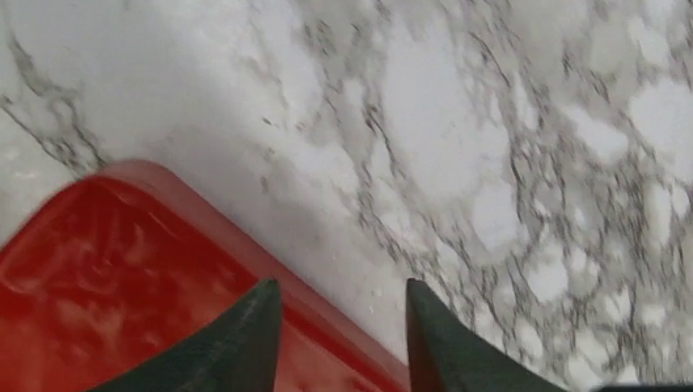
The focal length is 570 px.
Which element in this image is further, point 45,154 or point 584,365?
point 584,365

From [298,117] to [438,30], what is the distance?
70 millimetres

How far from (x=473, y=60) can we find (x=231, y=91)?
0.104 m

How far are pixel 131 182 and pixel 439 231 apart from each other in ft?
0.453

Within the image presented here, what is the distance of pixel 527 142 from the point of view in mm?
257

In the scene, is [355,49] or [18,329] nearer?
[18,329]

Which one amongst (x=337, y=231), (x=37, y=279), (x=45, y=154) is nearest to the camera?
(x=37, y=279)

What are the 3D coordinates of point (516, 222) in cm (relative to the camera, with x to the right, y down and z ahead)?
(8.0, 1.2, 26.2)

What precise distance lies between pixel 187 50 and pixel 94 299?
0.105 metres

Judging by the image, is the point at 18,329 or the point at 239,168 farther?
the point at 239,168

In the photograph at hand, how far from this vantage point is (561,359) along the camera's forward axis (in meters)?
0.279

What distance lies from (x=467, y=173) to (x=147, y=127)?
13.5 centimetres

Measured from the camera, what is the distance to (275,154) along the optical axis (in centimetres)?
23.5

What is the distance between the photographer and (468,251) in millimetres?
259

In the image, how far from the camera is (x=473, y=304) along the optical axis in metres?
0.264

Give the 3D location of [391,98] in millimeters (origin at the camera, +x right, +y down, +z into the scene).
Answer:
(19, -41, 241)

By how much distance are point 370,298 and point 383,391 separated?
0.071 m

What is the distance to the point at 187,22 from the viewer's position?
22.1 centimetres

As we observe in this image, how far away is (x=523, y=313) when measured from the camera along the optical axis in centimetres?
27.1

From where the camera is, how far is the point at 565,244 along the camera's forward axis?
0.885 feet

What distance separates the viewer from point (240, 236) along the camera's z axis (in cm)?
22.1

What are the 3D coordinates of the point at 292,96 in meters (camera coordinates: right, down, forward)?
(-0.021, -0.040, 0.233)

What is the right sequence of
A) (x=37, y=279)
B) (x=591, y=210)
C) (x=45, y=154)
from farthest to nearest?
(x=591, y=210) → (x=45, y=154) → (x=37, y=279)
